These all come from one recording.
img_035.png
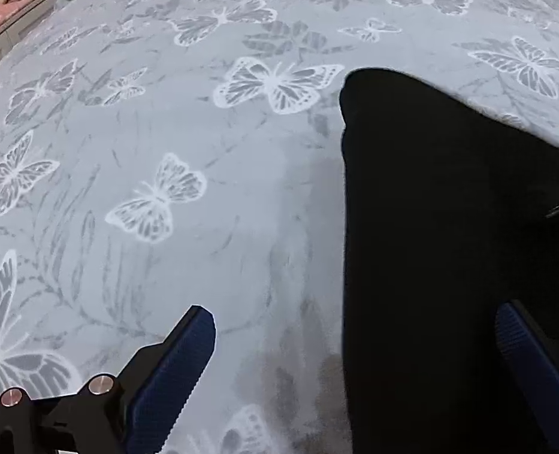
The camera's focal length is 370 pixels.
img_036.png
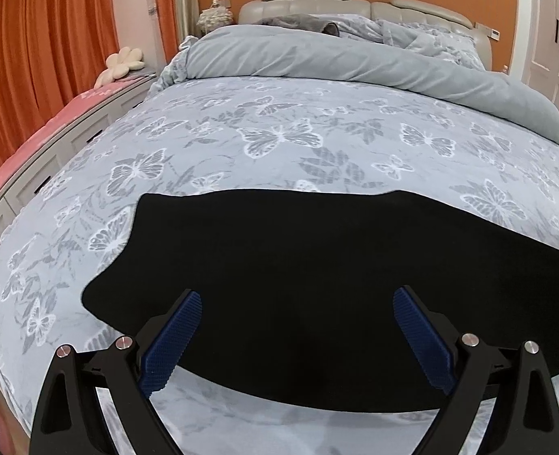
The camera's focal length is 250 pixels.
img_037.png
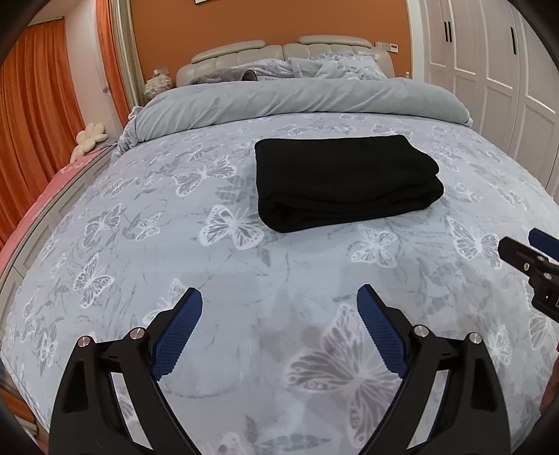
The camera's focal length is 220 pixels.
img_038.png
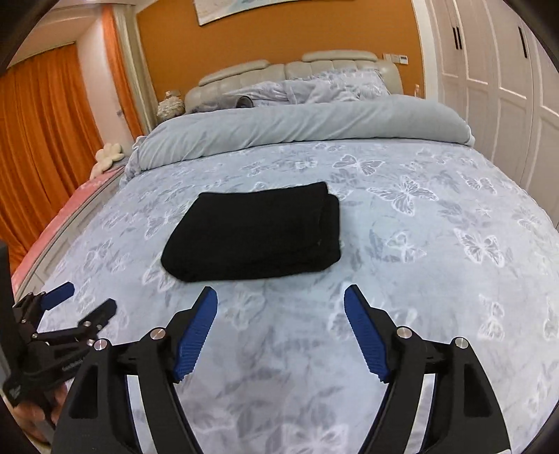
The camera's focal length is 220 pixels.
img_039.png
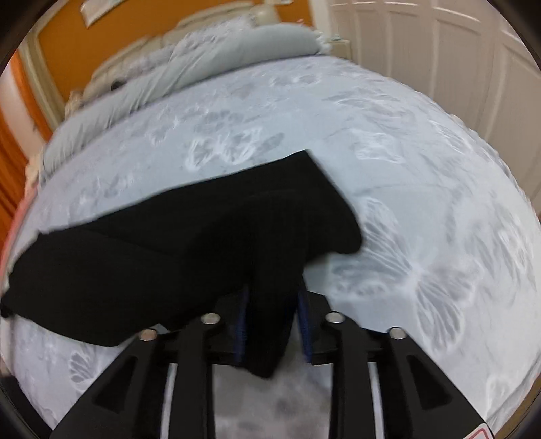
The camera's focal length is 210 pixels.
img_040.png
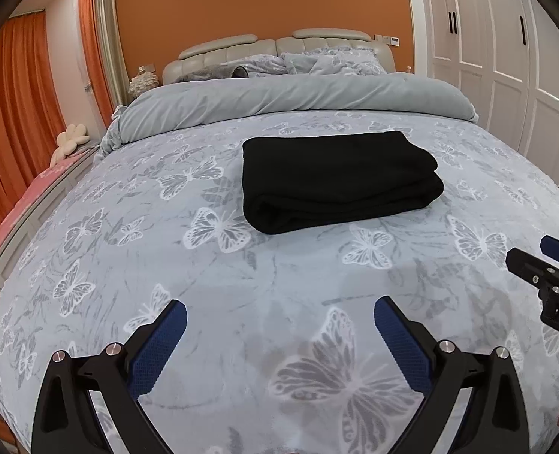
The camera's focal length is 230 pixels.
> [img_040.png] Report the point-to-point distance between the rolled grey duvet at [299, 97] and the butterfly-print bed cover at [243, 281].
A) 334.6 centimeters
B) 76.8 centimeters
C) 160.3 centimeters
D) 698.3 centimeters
B) 76.8 centimeters
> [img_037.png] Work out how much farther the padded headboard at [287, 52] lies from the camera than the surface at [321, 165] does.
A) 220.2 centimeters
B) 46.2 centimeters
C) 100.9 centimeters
C) 100.9 centimeters
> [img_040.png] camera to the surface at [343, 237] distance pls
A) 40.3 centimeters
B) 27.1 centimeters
B) 27.1 centimeters
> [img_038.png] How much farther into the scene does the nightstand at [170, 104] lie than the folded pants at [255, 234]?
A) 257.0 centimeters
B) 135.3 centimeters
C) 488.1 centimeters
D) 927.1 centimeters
B) 135.3 centimeters
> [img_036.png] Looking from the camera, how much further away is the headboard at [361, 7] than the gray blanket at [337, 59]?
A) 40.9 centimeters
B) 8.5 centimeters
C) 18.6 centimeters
A) 40.9 centimeters
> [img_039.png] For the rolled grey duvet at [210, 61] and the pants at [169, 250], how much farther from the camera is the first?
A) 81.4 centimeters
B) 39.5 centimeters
B) 39.5 centimeters
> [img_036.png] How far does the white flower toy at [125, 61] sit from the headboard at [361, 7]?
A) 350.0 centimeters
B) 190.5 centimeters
B) 190.5 centimeters
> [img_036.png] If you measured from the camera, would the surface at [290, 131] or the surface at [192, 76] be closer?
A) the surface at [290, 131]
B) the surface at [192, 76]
A) the surface at [290, 131]
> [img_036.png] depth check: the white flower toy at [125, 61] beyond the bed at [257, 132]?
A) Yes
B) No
A) Yes
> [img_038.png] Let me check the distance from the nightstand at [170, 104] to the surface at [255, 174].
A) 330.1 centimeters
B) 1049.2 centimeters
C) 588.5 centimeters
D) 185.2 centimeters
D) 185.2 centimeters
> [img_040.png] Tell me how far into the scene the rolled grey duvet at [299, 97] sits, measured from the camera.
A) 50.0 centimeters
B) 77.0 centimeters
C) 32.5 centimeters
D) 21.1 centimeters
B) 77.0 centimeters
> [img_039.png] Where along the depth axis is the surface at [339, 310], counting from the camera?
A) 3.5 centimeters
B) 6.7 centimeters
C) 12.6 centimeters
C) 12.6 centimeters
